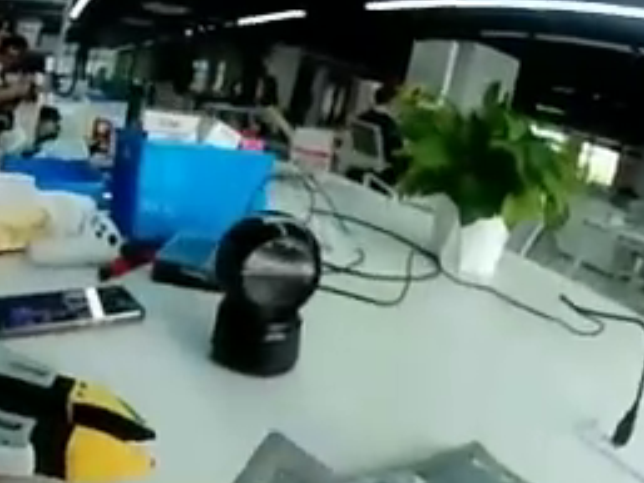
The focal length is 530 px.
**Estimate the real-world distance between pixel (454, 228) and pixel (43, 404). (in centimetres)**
79.5

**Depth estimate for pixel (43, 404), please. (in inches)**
10.5

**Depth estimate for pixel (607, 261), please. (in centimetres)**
385.1

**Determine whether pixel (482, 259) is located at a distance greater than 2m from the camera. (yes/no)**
No.

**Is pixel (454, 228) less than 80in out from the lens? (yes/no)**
Yes.

